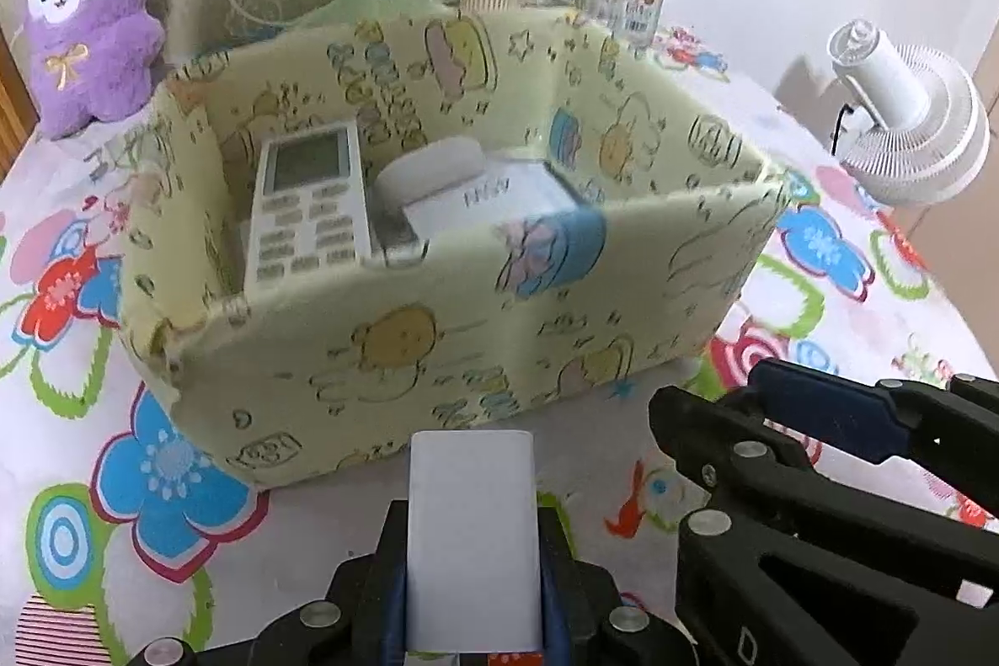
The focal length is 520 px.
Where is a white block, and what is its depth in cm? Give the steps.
Pixel: (472, 537)
Endpoints: (408, 541), (539, 541)
Apparent size = 539 - 408 = 131 px
True size ≈ 2.5 cm
Depth = focal length × true size / apparent size = 520 × 2.5 / 131 = 9.9 cm
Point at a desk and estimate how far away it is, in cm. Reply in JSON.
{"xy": [41, 436], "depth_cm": 18.2}
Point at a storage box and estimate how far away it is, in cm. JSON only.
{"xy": [462, 335], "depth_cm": 12.7}
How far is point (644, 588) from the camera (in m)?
0.166
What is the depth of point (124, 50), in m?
0.282
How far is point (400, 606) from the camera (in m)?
0.086
